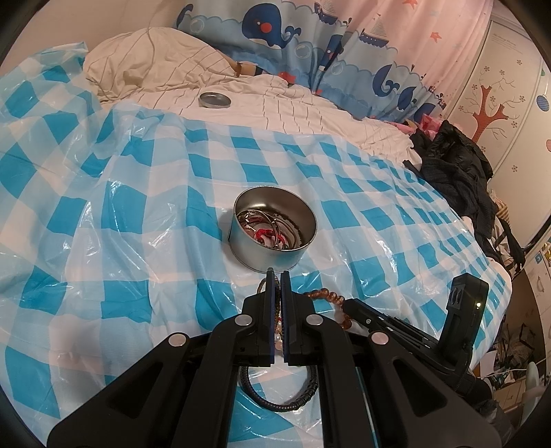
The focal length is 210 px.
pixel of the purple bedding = no purple bedding in view
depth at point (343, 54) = 70.0 cm
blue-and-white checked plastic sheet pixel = (114, 214)
